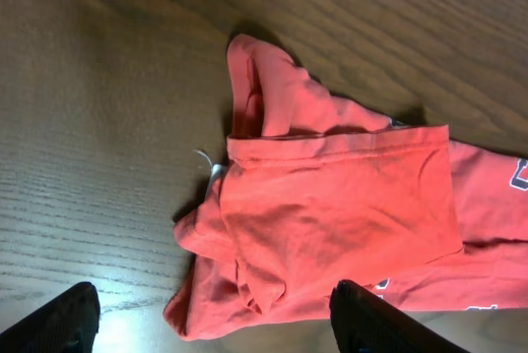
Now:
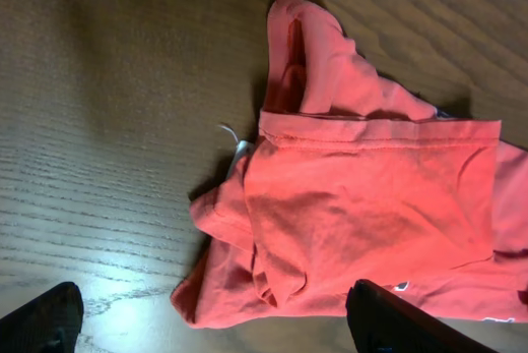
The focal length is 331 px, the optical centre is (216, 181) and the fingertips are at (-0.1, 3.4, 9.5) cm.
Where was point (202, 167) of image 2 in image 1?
[185, 186]
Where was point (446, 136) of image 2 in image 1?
[401, 143]
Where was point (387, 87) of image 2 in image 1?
[341, 106]
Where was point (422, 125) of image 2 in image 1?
[379, 135]
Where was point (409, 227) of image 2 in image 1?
[378, 229]
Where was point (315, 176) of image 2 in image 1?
[284, 191]
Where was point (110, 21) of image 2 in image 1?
[102, 59]
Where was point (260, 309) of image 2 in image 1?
[248, 318]
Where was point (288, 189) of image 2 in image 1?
[261, 205]
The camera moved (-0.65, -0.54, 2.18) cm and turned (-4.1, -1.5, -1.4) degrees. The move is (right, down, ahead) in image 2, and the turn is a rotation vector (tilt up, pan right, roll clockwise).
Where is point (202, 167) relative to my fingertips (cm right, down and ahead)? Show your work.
In image 1: (185, 186)
Lens distortion: small
With the camera's turn undone = (185, 186) rotated by (4.1, 1.5, 1.4) degrees = (194, 162)
Disparity in x = 194 − 202 = -8 px, too small to triangulate
Estimated depth ≈ 21.0 cm
Right of the camera = (x − centre x) × depth / focal length = (202 − 216) × 21.0 / 331 = -0.9 cm
Down from the camera = (y − centre y) × depth / focal length = (167 − 181) × 21.0 / 331 = -0.9 cm
From the fingertips = (right, down, depth) − fingertips = (-0.9, -0.9, 21.0) − (-0.1, 3.4, 9.5) = (-0.8, -4.3, 11.5) cm
Between the fingers? no
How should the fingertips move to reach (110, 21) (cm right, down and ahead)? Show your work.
In image 1: (102, 59)
Lens distortion: small
With the camera's turn undone = (102, 59) rotated by (4.1, 1.5, 1.4) degrees = (112, 30)
Disparity in y = 30 − 21 = 9 px, too small to triangulate
Estimated depth ≈ 17.2 cm
Right of the camera = (x − centre x) × depth / focal length = (110 − 216) × 17.2 / 331 = -5.5 cm
Down from the camera = (y − centre y) × depth / focal length = (21 − 181) × 17.2 / 331 = -8.3 cm
From the fingertips = (right, down, depth) − fingertips = (-5.5, -8.3, 17.2) − (-0.1, 3.4, 9.5) = (-5.4, -11.7, 7.7) cm
Between the fingers? no
